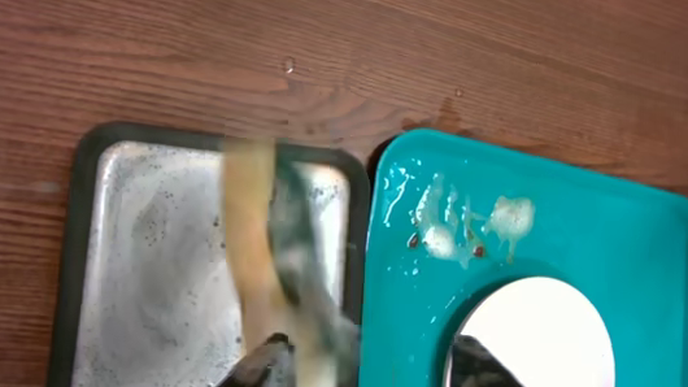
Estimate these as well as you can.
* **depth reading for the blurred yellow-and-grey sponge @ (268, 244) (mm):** 309
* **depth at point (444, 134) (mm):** 358
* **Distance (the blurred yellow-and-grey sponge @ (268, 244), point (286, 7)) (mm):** 191
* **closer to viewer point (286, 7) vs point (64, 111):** point (64, 111)
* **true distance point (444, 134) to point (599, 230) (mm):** 208
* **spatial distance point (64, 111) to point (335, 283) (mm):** 220
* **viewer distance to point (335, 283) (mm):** 317
